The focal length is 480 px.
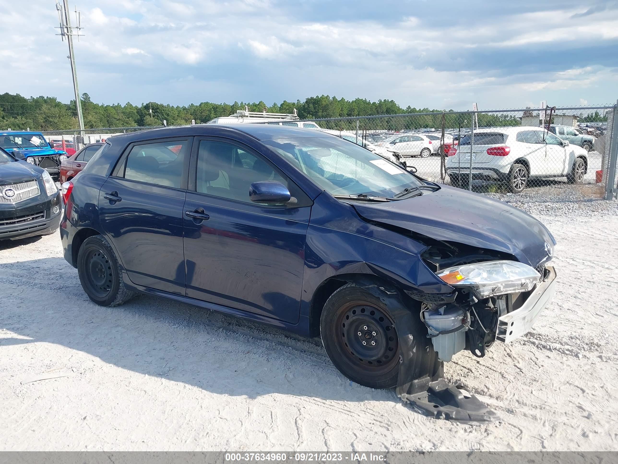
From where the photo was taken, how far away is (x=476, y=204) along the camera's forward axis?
13.3 feet

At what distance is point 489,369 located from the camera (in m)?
3.71

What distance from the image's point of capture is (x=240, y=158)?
4125mm

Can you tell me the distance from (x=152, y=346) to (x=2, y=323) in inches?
69.0

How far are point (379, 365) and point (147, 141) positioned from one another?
10.5 feet

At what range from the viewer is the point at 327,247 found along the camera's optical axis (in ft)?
11.4

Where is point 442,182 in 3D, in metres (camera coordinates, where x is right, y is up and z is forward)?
(3.60, 1.33, 12.85)

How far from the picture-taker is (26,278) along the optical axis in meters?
6.30

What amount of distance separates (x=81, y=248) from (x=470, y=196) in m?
4.11

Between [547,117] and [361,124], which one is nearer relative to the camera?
[547,117]

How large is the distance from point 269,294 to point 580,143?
81.8 feet

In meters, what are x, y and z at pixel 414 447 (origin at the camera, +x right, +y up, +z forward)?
(0.62, -1.28, 2.83)

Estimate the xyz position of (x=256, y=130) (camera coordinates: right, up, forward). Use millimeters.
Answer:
(-482, 921, 4352)

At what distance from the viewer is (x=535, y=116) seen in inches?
657

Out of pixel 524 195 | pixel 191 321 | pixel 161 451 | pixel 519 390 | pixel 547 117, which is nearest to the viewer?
pixel 161 451

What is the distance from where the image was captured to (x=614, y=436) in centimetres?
288

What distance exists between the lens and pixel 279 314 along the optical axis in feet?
12.5

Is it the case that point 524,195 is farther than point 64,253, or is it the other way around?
point 524,195

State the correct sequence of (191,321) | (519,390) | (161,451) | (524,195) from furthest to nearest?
(524,195)
(191,321)
(519,390)
(161,451)

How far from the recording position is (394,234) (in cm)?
330

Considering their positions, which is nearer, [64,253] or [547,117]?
[64,253]

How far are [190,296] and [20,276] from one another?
3.41m

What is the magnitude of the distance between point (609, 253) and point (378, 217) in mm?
4955
